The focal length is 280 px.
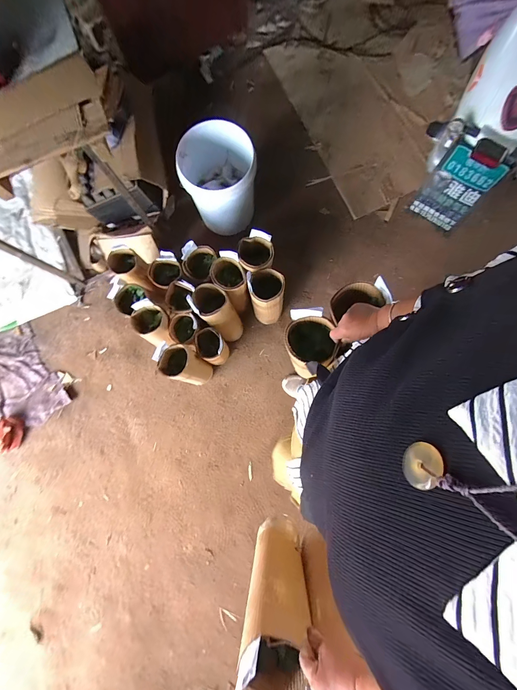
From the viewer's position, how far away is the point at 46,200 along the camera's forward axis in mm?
1333

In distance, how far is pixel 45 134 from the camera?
649 mm

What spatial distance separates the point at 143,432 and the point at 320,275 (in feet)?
3.815

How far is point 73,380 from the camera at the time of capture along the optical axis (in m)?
1.379

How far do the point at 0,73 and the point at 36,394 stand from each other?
47.28 inches

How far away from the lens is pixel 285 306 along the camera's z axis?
1361mm

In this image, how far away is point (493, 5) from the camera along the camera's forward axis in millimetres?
934

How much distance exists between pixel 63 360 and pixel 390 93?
2.098m

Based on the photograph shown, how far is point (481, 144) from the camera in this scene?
0.888 metres

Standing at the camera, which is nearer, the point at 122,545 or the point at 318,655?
the point at 318,655

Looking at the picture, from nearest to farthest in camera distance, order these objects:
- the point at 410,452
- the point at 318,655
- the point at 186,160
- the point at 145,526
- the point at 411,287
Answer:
the point at 410,452 < the point at 318,655 < the point at 186,160 < the point at 145,526 < the point at 411,287

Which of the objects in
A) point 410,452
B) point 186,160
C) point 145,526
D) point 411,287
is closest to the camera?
point 410,452

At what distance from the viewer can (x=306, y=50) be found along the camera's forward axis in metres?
1.305

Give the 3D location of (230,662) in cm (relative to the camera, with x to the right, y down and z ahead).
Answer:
(-11.8, 133.3, 119.6)

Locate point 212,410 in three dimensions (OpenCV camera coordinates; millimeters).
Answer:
(-219, 311, 1352)

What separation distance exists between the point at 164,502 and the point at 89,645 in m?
0.645

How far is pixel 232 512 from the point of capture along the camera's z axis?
51.10 inches

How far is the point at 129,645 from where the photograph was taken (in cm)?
123.2

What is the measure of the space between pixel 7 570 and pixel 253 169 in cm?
201.4

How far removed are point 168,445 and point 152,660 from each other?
898 millimetres

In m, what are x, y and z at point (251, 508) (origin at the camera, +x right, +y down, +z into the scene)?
(-0.034, 0.742, 1.293)

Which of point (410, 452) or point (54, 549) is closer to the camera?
point (410, 452)

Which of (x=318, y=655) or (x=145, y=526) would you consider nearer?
(x=318, y=655)
